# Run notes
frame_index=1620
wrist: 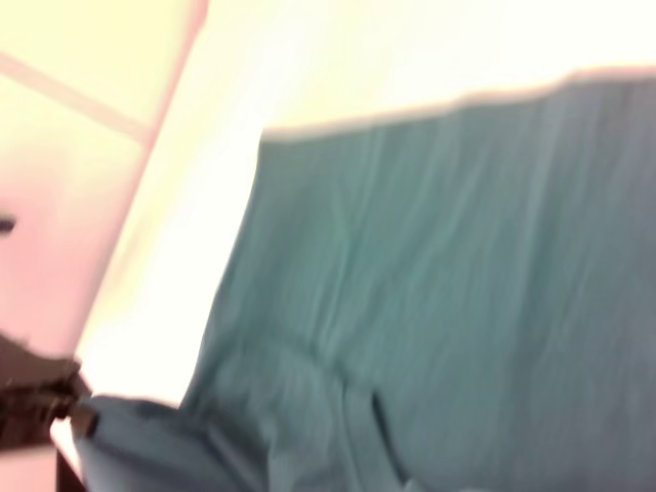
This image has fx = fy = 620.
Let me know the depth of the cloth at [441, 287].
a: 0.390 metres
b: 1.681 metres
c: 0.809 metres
a: 0.390 metres

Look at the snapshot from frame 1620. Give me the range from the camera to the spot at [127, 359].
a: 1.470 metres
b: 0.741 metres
b: 0.741 metres

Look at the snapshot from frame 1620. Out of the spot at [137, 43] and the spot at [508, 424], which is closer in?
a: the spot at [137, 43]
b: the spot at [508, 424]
b: the spot at [508, 424]

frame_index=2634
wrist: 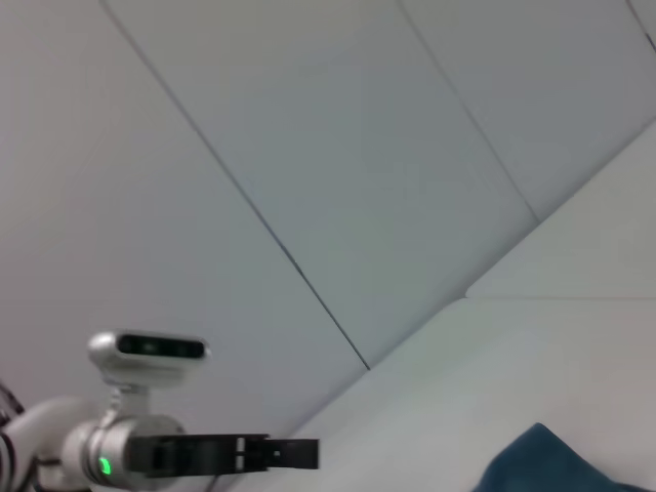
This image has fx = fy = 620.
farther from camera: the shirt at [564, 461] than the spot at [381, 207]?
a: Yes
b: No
b: No

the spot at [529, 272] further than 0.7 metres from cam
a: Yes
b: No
a: Yes

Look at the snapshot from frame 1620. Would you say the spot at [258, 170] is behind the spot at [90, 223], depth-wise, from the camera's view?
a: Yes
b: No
b: No

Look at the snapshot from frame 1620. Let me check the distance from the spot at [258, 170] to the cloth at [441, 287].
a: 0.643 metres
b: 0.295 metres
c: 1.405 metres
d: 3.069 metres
b: 0.295 metres

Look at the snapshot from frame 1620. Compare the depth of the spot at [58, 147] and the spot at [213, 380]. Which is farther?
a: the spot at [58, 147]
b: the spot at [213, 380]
a: the spot at [58, 147]

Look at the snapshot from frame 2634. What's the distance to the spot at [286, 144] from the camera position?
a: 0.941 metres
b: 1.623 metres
a: 0.941 metres

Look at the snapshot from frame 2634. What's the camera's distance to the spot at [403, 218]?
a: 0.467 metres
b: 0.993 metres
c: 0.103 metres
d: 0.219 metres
b: 0.993 metres

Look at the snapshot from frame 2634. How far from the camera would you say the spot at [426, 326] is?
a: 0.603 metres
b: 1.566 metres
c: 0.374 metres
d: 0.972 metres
d: 0.972 metres

